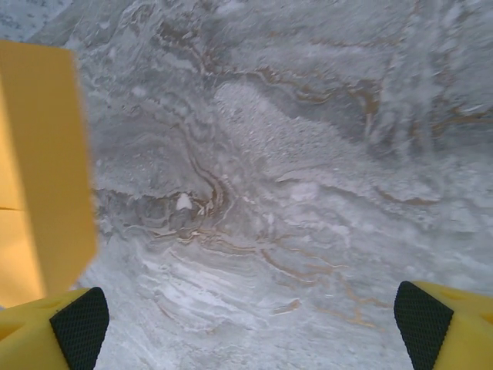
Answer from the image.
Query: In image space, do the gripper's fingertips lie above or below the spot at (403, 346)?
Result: above
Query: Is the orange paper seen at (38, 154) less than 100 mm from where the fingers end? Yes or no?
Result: no
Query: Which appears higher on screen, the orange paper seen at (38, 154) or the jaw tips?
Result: the orange paper seen at (38, 154)
